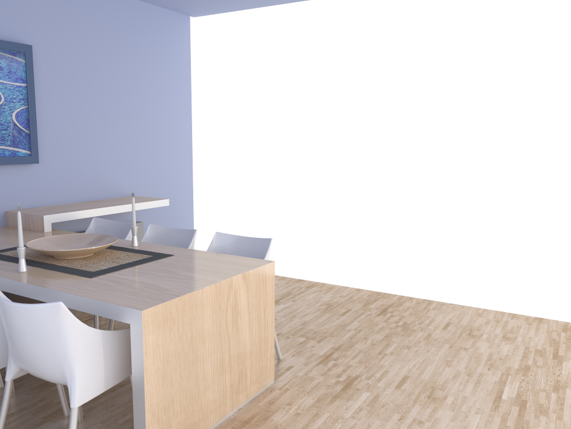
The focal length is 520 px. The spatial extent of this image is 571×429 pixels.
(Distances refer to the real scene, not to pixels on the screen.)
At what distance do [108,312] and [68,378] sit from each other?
0.95 ft

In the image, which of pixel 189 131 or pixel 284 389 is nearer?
pixel 284 389

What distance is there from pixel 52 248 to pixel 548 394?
2.94 m

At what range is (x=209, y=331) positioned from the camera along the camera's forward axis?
242cm

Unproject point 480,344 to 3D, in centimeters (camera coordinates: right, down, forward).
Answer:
(135, 90, 359)

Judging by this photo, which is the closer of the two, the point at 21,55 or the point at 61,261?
the point at 61,261

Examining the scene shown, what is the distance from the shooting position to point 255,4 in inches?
199

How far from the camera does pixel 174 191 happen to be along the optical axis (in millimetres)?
5540

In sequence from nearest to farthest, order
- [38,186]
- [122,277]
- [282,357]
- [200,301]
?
[200,301] < [122,277] < [282,357] < [38,186]

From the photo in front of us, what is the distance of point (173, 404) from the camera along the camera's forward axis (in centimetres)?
224

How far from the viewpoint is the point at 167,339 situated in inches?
85.7

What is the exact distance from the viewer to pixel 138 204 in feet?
14.7

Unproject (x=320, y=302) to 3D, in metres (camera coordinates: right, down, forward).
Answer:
(0.31, 0.76, 4.49)

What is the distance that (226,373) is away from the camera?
257cm

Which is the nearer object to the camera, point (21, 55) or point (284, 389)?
point (284, 389)

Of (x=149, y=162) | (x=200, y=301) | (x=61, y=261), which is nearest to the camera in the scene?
(x=200, y=301)

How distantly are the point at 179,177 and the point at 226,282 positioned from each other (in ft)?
10.8

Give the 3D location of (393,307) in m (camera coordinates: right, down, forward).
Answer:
(0.91, 0.78, 4.38)

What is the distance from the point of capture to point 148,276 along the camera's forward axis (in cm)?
254

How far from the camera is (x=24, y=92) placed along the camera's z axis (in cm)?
393

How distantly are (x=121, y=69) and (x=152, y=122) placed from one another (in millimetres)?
607

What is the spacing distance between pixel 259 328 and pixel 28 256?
138cm

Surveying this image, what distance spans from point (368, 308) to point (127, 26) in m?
3.37
